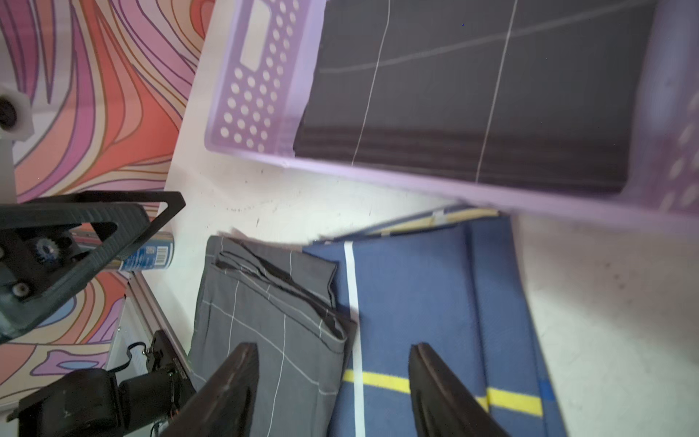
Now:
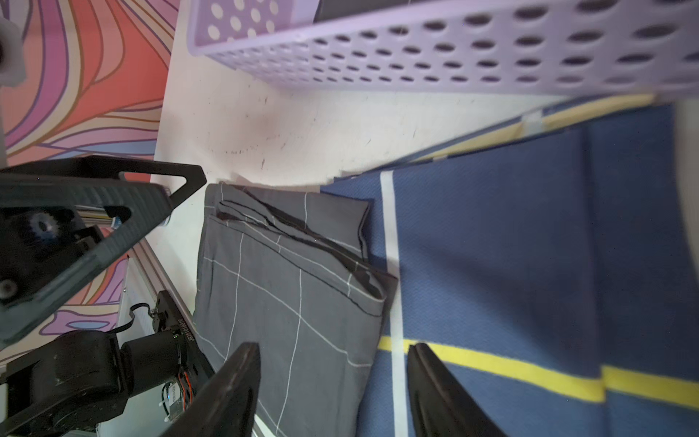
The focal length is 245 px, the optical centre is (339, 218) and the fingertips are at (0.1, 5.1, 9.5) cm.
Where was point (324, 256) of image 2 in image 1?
[303, 304]
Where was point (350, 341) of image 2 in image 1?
[321, 374]
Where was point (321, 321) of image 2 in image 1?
[299, 358]
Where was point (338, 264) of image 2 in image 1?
[312, 311]
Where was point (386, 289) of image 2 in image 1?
[346, 332]
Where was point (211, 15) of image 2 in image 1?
[223, 120]
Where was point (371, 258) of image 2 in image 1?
[338, 307]
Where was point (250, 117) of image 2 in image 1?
[249, 183]
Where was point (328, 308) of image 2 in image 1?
[304, 347]
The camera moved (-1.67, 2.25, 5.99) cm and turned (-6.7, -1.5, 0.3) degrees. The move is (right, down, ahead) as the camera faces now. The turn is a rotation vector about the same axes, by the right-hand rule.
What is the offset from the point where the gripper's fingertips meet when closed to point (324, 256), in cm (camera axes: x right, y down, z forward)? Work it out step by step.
Match in image 1: (303, 304)
Lens distortion: small, but non-square pixels can throw off triangulation
Depth by eye ≈ 18.7 cm
Right of the camera ≈ -1.1 cm
Down from the camera ≈ 2.7 cm
Offset = (right, down, depth) − fingertips = (-1.1, 2.7, 18.7) − (0.1, 5.1, 9.5) = (-1.2, -2.4, 9.2) cm
Between the fingers? no
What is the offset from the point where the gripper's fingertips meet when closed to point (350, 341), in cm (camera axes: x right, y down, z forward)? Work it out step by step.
Match in image 1: (321, 374)
Lens distortion: small
With the camera's turn undone = (321, 374) rotated by (6.7, 1.5, -0.3) degrees = (329, 336)
Disparity in x = 329 − 350 = -21 px
Pixels from centre = 329 − 339 = -10 px
Depth = (focal length × move right − pixels from centre × move ahead) / disparity = (245 × (-1.67) − (-10) × 5.99) / (-21) = (-409.15 − (-59.9)) / (-21) = -349.25 / (-21) = 16.6 cm
Right of the camera ≈ 0.8 cm
Down from the camera ≈ 7.8 cm
Offset = (right, down, depth) − fingertips = (0.8, 7.8, 16.6) − (0.1, 5.1, 9.5) = (0.7, 2.7, 7.1) cm
Between the fingers? no
